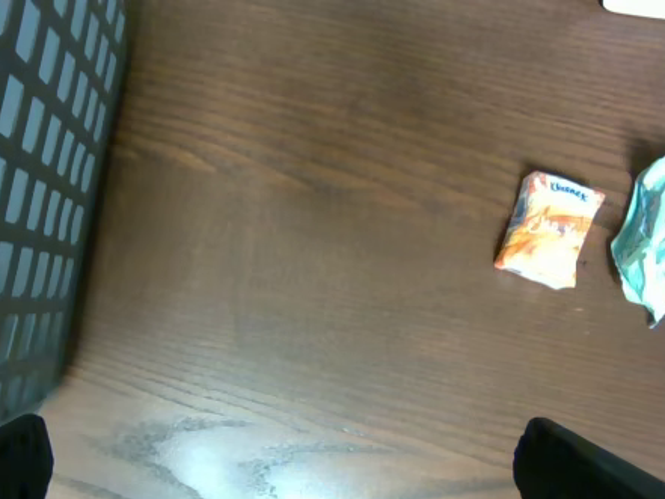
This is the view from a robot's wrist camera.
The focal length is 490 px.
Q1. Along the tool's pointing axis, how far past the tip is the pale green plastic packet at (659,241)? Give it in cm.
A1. approx. 23.5 cm

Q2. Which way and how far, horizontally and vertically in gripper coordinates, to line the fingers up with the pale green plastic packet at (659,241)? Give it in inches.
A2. 10.2 in right / 2.1 in down

